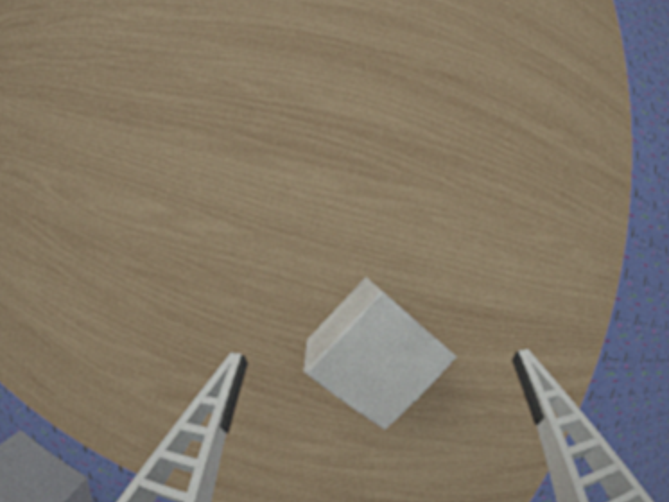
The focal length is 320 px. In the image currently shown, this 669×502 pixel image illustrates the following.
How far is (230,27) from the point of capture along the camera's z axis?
185 millimetres

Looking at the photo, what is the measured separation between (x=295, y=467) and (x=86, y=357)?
0.180 meters

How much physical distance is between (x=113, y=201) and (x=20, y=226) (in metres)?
0.120

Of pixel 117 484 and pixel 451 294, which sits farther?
pixel 117 484

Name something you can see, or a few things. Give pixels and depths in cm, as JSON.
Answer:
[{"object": "block", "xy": [375, 355], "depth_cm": 14.7}]

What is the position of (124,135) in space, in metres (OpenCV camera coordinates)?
(-0.153, -0.079, 0.185)

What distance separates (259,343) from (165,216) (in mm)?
102

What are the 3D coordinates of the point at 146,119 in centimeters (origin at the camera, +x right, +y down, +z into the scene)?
(-13.5, -8.9, 18.5)

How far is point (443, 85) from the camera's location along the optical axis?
19.4 cm

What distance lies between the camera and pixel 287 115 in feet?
0.625

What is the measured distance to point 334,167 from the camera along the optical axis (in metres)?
0.193

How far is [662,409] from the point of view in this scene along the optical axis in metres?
1.011

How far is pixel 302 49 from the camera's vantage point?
0.188 meters

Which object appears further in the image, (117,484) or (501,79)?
(117,484)

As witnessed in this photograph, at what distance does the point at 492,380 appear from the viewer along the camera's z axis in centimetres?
20.6

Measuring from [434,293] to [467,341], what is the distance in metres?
0.045

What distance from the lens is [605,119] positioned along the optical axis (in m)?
0.202
